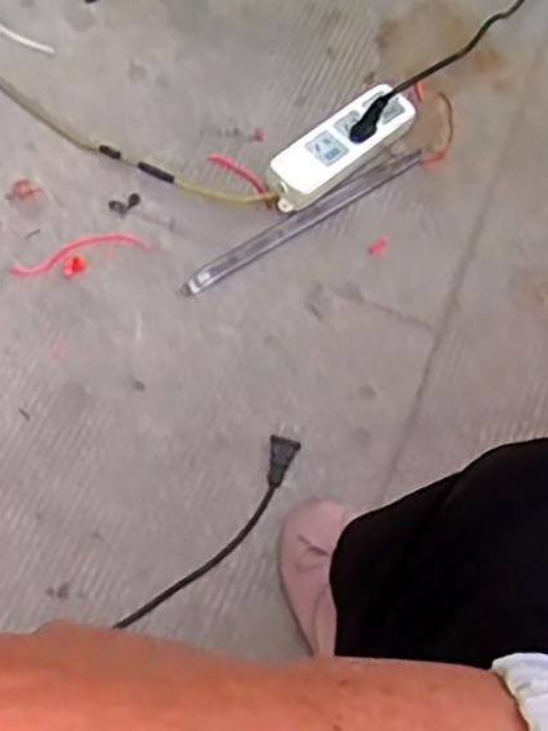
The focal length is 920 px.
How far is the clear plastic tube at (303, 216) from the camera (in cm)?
89.4
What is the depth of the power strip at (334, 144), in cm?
91.6
